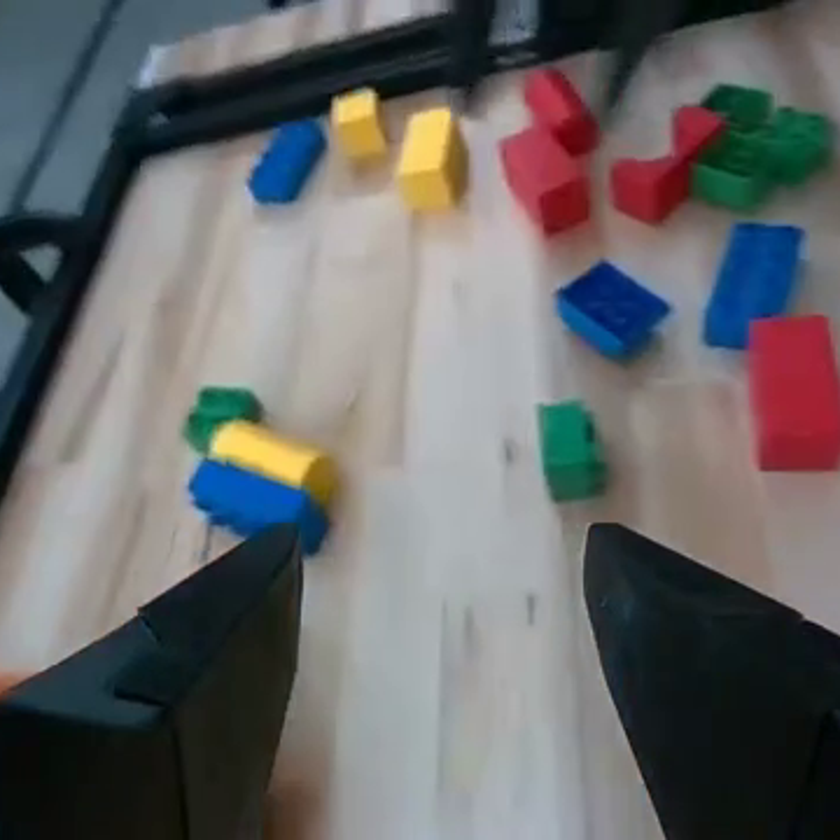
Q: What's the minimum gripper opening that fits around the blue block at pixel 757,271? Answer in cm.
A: Around 3.2 centimetres, I'd say.
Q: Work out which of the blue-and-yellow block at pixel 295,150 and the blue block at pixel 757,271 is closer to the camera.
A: Going with the blue block.
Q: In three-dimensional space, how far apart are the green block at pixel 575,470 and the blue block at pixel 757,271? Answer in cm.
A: Approximately 13.4 centimetres.
